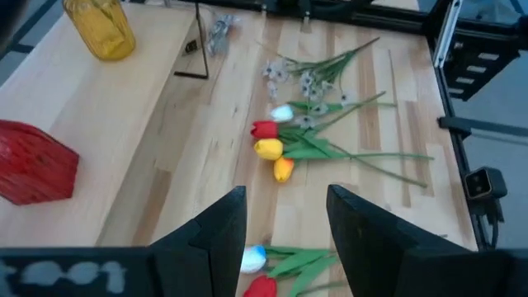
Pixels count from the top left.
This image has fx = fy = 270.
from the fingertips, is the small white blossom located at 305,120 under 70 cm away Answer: Yes
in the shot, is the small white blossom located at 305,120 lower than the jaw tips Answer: No.
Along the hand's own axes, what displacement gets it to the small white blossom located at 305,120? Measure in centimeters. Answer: Measured from the fingertips in the gripper frame, the small white blossom located at 305,120 lies 6.1 cm right, 5.9 cm down and 38.2 cm forward.
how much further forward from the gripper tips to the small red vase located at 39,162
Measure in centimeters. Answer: The small red vase located at 39,162 is 12.2 cm ahead.
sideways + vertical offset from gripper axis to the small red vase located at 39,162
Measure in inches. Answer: To line the gripper up with the small red vase located at 39,162 in its own frame, it should move 8.4 in left and 1.4 in down.
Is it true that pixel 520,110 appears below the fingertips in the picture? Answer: No.
